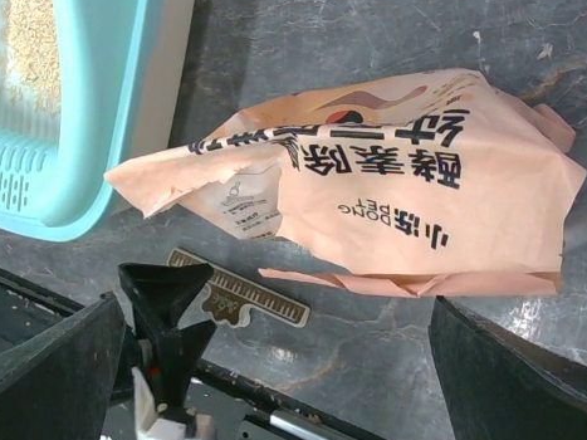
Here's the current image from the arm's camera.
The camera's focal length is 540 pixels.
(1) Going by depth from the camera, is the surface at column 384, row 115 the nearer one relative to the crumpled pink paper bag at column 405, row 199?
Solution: No
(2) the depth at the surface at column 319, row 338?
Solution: 468 mm
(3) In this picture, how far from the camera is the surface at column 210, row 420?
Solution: 334 mm
